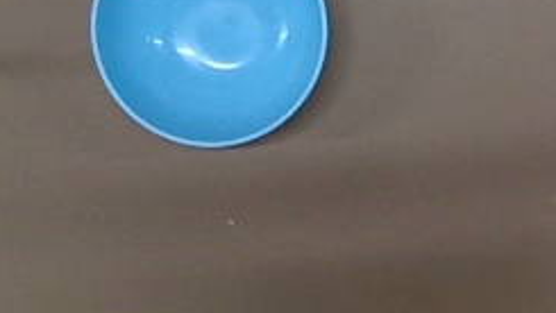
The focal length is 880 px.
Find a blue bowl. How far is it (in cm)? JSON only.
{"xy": [212, 26], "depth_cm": 53.5}
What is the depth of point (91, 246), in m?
0.56
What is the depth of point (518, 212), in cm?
55.6
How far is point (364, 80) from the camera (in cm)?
55.1
